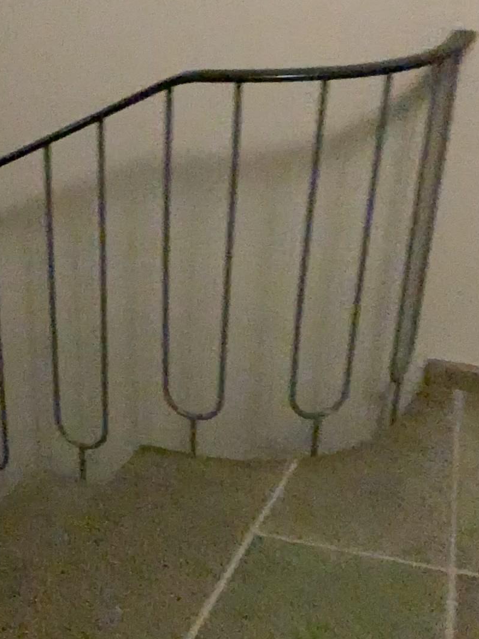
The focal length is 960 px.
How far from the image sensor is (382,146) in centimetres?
230

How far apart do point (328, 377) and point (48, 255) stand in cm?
77

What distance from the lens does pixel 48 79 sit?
2.42m

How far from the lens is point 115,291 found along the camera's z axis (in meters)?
2.52

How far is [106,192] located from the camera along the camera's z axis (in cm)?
234

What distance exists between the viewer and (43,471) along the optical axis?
105 inches

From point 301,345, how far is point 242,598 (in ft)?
2.42

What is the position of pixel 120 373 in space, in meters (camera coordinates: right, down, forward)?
(-0.32, 0.14, 2.58)

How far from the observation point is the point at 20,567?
2020mm

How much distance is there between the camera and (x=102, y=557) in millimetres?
1961

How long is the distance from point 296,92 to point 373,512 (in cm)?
100

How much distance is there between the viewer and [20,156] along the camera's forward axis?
2348 millimetres

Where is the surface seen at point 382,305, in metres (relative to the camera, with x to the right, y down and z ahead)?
(0.36, -0.04, 2.42)

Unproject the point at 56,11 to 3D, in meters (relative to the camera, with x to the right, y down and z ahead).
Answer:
(-0.45, -0.76, 2.33)

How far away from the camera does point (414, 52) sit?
2.17 m

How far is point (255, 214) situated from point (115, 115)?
43 centimetres
